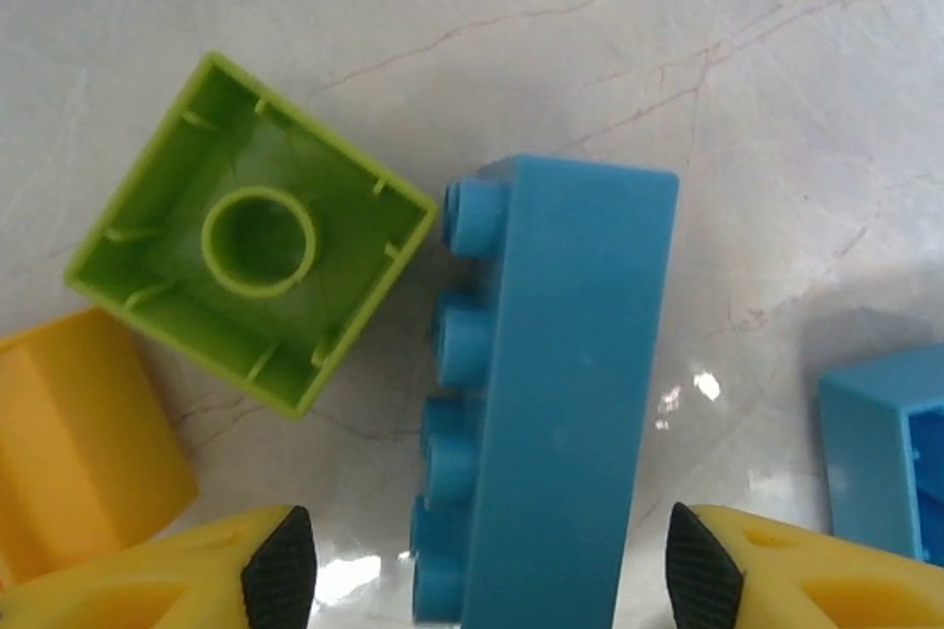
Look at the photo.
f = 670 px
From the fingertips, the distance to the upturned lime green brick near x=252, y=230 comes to 5.5 cm.
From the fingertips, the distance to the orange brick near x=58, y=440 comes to 5.7 cm.
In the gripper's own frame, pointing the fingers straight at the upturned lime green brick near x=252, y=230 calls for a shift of 3.3 cm to the left and 3.9 cm up.
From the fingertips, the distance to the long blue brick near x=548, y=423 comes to 2.6 cm.
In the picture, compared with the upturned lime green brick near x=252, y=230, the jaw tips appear lower.
